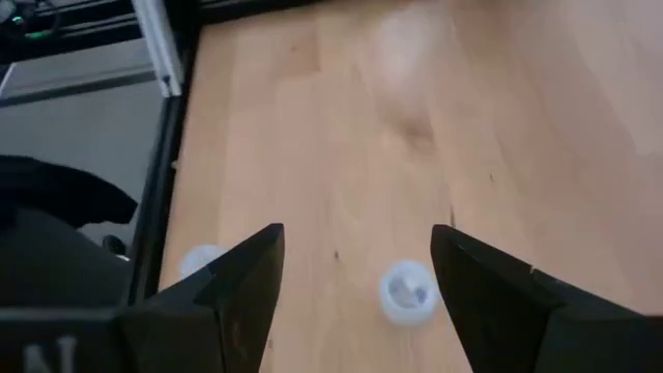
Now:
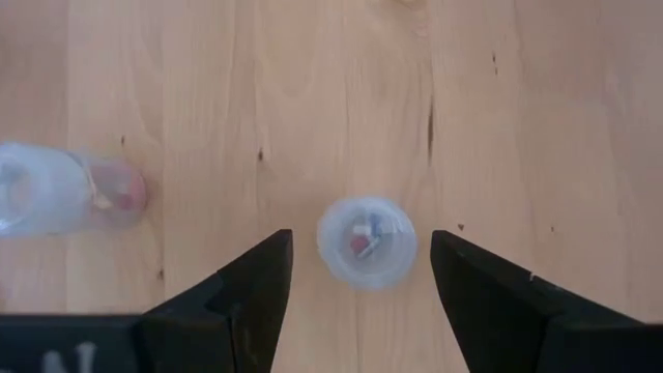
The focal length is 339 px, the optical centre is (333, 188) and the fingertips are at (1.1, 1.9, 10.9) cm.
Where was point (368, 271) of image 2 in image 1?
[409, 307]
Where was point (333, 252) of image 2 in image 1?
[386, 300]
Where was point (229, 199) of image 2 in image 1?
[316, 287]
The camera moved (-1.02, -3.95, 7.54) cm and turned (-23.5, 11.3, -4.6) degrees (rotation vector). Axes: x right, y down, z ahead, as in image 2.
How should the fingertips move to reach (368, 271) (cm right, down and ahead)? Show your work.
Same point in image 1: (409, 307)
Lens distortion: small
With the camera's turn undone = (409, 307) rotated by (23.5, -11.3, 4.6) degrees = (334, 165)
Shift in y = 165 - 271 = -106 px
Pixels from centre = 165 - 188 = -23 px
Depth = (focal length · move down - pixels from centre · move ahead) / shift = (339 · (-3.95) - (-23) · 7.54) / (-106) = (-1339.05 - (-173.42)) / (-106) = -1165.63 / (-106) = 11.0 cm
Right of the camera = (x - centre x) · depth / focal length = (368 - 333) · 11.0 / 339 = 1.1 cm
Down from the camera = (y - centre y) · depth / focal length = (271 - 188) · 11.0 / 339 = 2.7 cm
Offset = (right, down, depth) - fingertips = (1.1, 2.7, 11.0) - (1.1, 1.9, 10.9) = (0.0, 0.8, 0.1) cm
If I closed now, would that point be between the fingertips? yes
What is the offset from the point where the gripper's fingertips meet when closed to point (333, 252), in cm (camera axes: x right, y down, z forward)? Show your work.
Same point in image 1: (386, 300)
Lens distortion: small
With the camera's turn undone = (386, 300) rotated by (23.5, -11.3, 4.6) degrees = (314, 157)
Shift in y = 157 - 252 = -95 px
Pixels from centre = 157 - 188 = -31 px
Depth = (focal length · move down - pixels from centre · move ahead) / shift = (339 · (-3.95) - (-31) · 7.54) / (-95) = (-1339.05 - (-233.74)) / (-95) = -1105.31 / (-95) = 11.6 cm
Right of the camera = (x - centre x) · depth / focal length = (333 - 333) · 11.6 / 339 = 0.0 cm
Down from the camera = (y - centre y) · depth / focal length = (252 - 188) · 11.6 / 339 = 2.2 cm
Offset = (right, down, depth) - fingertips = (0.0, 2.2, 11.6) - (1.1, 1.9, 10.9) = (-1.1, 0.3, 0.7) cm
If I closed now, would that point be between the fingertips? maybe
